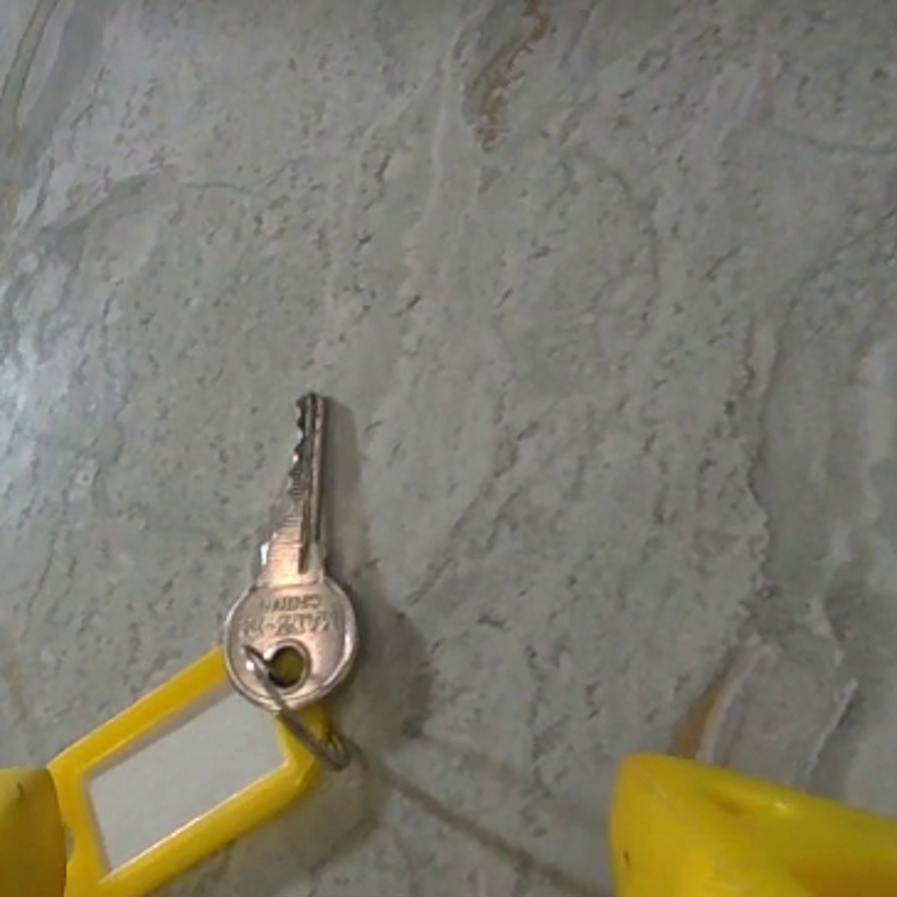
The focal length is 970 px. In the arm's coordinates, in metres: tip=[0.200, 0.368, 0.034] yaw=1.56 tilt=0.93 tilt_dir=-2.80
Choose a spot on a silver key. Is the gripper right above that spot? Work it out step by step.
Silver key: at (292, 627)
Where the gripper would land: (406, 815)
Offset right in the image ≈ -0.013 m
Offset up in the image ≈ 0.023 m
Image right, in the arm's axes = (cos(yaw), sin(yaw)) = (cos(1.56), sin(1.56)) = (0.011, 1.000)
Image up, in the arm's axes = (-sin(yaw), cos(yaw)) = (-1.000, 0.011)
Move = offset right * image right + offset up * image up = -0.013 * (0.011, 1.000) + 0.023 * (-1.000, 0.011) = (-0.023, -0.013) m
Goal = tip + move = (0.200, 0.368) + (-0.023, -0.013) = (0.177, 0.355) m
Length of the move = sqrt((-0.023)^2 + (-0.013)^2) = 0.026 m
Lined up (within 0.02 m)? 0.026 >= 0.02, so no
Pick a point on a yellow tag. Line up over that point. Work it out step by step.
Yellow tag: at (188, 770)
Where the gripper would land: (406, 815)
Offset right in the image ≈ -0.029 m
Offset up in the image ≈ 0.007 m
Image right, in the arm's axes = (cos(yaw), sin(yaw)) = (cos(1.56), sin(1.56)) = (0.011, 1.000)
Image up, in the arm's axes = (-sin(yaw), cos(yaw)) = (-1.000, 0.011)
Move = offset right * image right + offset up * image up = -0.029 * (0.011, 1.000) + 0.007 * (-1.000, 0.011) = (-0.007, -0.029) m
Goal = tip + move = (0.200, 0.368) + (-0.007, -0.029) = (0.193, 0.339) m
Length of the move = sqrt((-0.007)^2 + (-0.029)^2) = 0.030 m
Lined up to begin with (within 0.02 m)? 0.030 >= 0.02, so no
